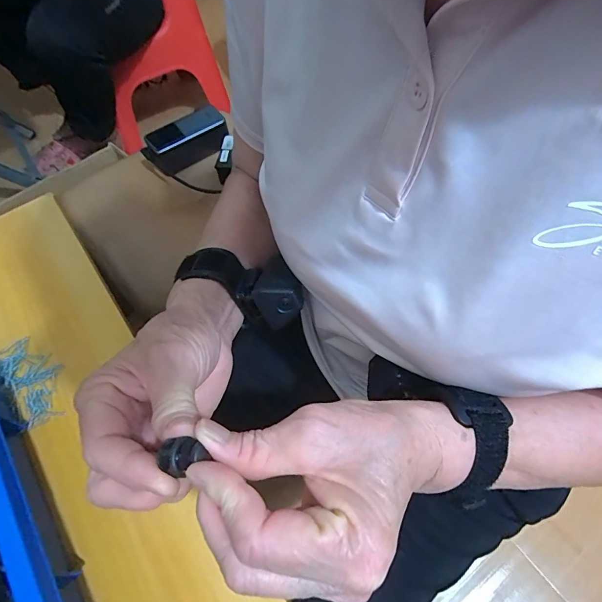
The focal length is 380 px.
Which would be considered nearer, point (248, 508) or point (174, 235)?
point (248, 508)

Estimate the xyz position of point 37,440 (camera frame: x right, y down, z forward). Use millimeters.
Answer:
(-211, 114, 304)

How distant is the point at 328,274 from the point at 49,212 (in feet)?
1.26

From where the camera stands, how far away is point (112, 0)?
95.1 cm

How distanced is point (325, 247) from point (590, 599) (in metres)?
0.82

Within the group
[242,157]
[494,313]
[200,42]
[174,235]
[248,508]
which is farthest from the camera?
[200,42]

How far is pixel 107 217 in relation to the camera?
24.49 inches

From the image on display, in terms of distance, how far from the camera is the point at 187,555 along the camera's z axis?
0.26 metres

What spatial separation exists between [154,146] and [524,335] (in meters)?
0.63

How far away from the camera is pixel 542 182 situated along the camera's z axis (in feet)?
0.44

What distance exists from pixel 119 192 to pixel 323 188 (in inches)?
22.16

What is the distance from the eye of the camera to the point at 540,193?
0.441 feet

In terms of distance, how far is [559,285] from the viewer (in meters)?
0.14

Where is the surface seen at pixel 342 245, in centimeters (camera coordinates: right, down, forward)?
(2.3, -2.8, 20.0)

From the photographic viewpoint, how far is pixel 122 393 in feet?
0.64

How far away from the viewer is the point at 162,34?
1108mm

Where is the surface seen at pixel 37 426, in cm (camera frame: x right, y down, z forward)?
(-21.5, 10.4, 31.0)

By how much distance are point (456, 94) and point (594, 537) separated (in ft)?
2.84

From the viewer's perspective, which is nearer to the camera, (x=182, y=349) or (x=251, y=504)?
(x=251, y=504)

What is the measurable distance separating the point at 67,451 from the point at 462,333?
0.31m

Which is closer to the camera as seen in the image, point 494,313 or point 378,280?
point 494,313

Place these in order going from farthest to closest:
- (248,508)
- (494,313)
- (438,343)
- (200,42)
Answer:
(200,42) > (438,343) > (494,313) > (248,508)

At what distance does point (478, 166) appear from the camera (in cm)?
14.4
